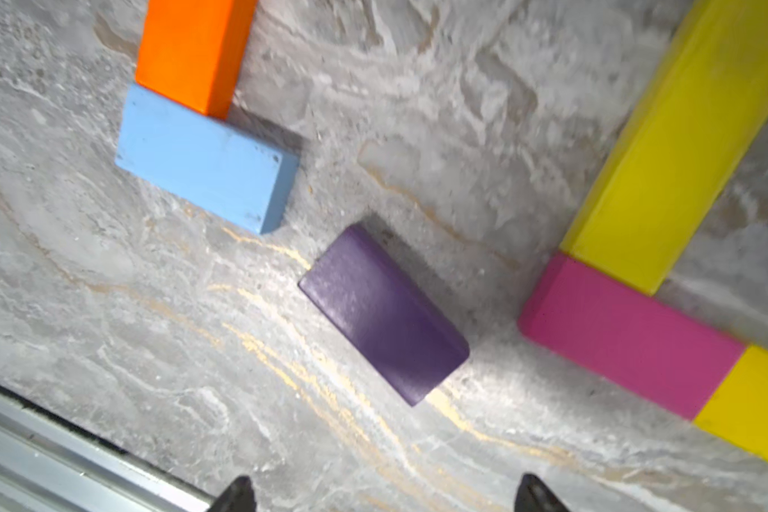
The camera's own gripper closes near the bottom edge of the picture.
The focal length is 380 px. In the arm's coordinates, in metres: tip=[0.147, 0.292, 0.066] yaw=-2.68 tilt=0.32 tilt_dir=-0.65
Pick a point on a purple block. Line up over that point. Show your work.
Purple block: pixel (382, 315)
Spot straight below the gripper: (410, 410)
Error right in the picture ≈ -0.010 m
Error up in the picture ≈ 0.033 m
Picture right, in the arm's axes = (cos(yaw), sin(yaw)) = (cos(-2.68), sin(-2.68)) = (-0.895, -0.445)
Picture up, in the arm's axes = (-sin(yaw), cos(yaw)) = (0.445, -0.895)
Move = error right × picture right + error up × picture up = -0.010 × (-0.895, -0.445) + 0.033 × (0.445, -0.895) = (0.024, -0.025) m
Target = tip + move = (0.147, 0.292) + (0.024, -0.025) = (0.171, 0.267) m
Length of the move = √(0.024² + (-0.025)²) = 0.035 m
Lined up before the move (within 0.02 m)? 0.035 ≥ 0.02, so no
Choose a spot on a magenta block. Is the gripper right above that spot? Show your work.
Magenta block: pixel (625, 336)
Spot straight below the gripper: (410, 410)
Error right in the picture ≈ 0.069 m
Error up in the picture ≈ 0.031 m
Picture right, in the arm's axes = (cos(yaw), sin(yaw)) = (cos(-2.68), sin(-2.68)) = (-0.895, -0.445)
Picture up, in the arm's axes = (-sin(yaw), cos(yaw)) = (0.445, -0.895)
Move = error right × picture right + error up × picture up = 0.069 × (-0.895, -0.445) + 0.031 × (0.445, -0.895) = (-0.048, -0.058) m
Target = tip + move = (0.147, 0.292) + (-0.048, -0.058) = (0.099, 0.234) m
Length of the move = √((-0.048)² + (-0.058)²) = 0.075 m
Lined up (within 0.02 m)? 0.075 ≥ 0.02, so no
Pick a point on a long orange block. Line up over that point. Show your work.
Long orange block: pixel (199, 30)
Spot straight below the gripper: (410, 410)
Error right in the picture ≈ -0.072 m
Error up in the picture ≈ 0.121 m
Picture right, in the arm's axes = (cos(yaw), sin(yaw)) = (cos(-2.68), sin(-2.68)) = (-0.895, -0.445)
Picture up, in the arm's axes = (-sin(yaw), cos(yaw)) = (0.445, -0.895)
Move = error right × picture right + error up × picture up = -0.072 × (-0.895, -0.445) + 0.121 × (0.445, -0.895) = (0.118, -0.076) m
Target = tip + move = (0.147, 0.292) + (0.118, -0.076) = (0.265, 0.216) m
Length of the move = √(0.118² + (-0.076)²) = 0.140 m
Lined up before the move (within 0.02 m)? 0.140 ≥ 0.02, so no
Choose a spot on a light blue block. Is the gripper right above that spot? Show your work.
Light blue block: pixel (204, 159)
Spot straight below the gripper: (410, 410)
Error right in the picture ≈ -0.074 m
Error up in the picture ≈ 0.083 m
Picture right, in the arm's axes = (cos(yaw), sin(yaw)) = (cos(-2.68), sin(-2.68)) = (-0.895, -0.445)
Picture up, in the arm's axes = (-sin(yaw), cos(yaw)) = (0.445, -0.895)
Move = error right × picture right + error up × picture up = -0.074 × (-0.895, -0.445) + 0.083 × (0.445, -0.895) = (0.103, -0.041) m
Target = tip + move = (0.147, 0.292) + (0.103, -0.041) = (0.250, 0.251) m
Length of the move = √(0.103² + (-0.041)²) = 0.111 m
Lined up (within 0.02 m)? 0.111 ≥ 0.02, so no
